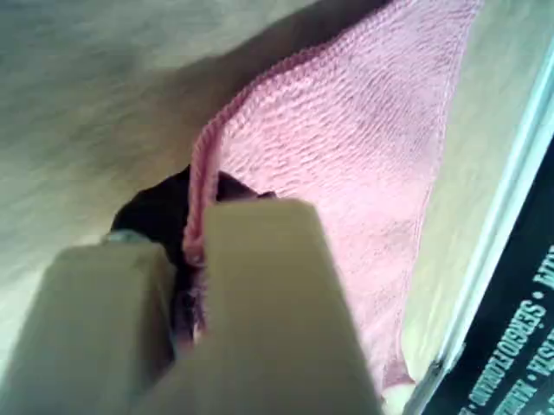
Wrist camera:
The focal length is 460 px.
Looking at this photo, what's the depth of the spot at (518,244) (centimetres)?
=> The camera is 54.2 cm from the spot at (518,244).
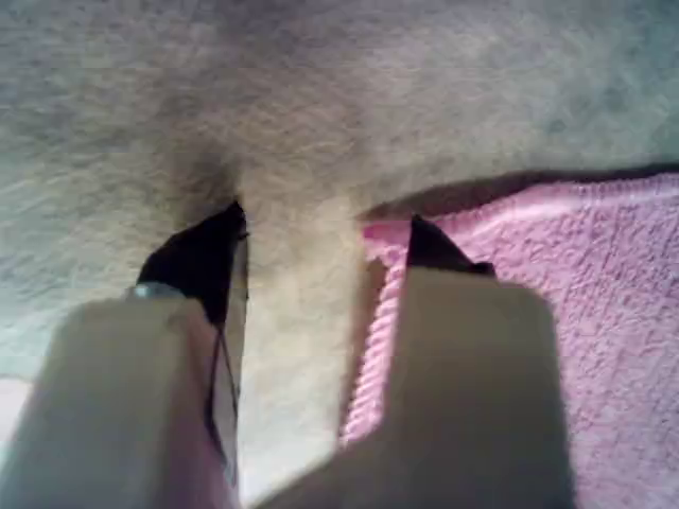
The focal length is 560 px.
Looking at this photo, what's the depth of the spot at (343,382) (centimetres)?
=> The camera is 10.4 cm from the spot at (343,382).
